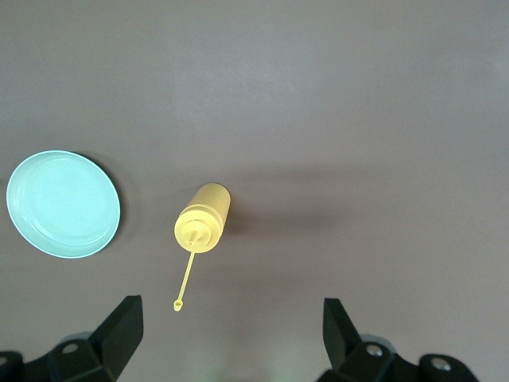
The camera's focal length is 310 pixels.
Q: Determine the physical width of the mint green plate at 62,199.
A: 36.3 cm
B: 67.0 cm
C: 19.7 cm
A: C
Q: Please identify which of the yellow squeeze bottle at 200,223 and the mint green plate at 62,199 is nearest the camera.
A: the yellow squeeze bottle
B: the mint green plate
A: A
